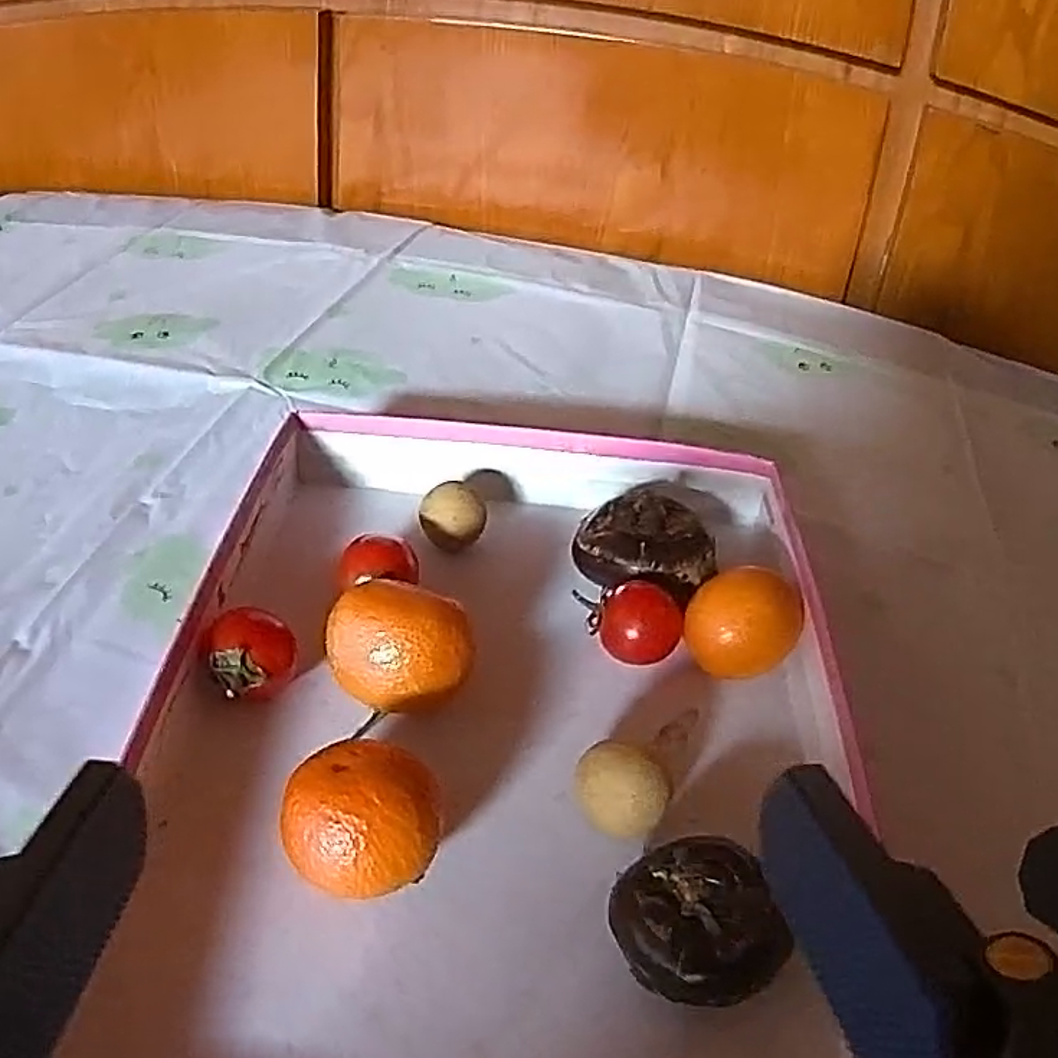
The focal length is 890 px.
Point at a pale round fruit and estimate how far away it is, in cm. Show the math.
Location: (621, 783)
Opposite edges: (589, 819), (652, 756)
Apparent size = √((652 − 589)² + (819 − 756)²) = 89 px
Physical size ≈ 2.3 cm
Distance from the camera = focal length × physical size / apparent size = 890 × 2.3 / 89 = 23.0 cm
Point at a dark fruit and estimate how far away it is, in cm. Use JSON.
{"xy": [701, 933], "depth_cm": 17.9}
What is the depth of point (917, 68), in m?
0.437
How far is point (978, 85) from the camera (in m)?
0.425
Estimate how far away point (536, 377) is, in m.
0.416
